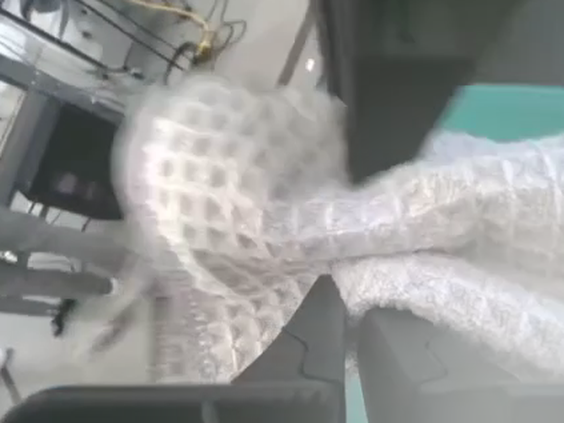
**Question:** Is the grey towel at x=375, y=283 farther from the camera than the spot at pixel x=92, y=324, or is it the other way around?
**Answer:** the spot at pixel x=92, y=324

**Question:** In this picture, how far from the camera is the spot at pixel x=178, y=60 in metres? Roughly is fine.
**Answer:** 2.47 m

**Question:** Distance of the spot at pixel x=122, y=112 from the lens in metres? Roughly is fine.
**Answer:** 2.43 m

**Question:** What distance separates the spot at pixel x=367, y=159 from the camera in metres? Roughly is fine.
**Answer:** 0.10 m

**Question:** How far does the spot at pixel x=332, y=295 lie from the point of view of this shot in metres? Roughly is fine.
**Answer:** 0.09 m

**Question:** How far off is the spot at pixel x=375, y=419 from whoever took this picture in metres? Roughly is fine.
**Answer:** 0.08 m

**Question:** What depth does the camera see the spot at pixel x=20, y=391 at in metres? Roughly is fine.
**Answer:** 2.56 m

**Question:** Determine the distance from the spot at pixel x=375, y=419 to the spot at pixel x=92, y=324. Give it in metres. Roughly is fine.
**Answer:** 2.48 m

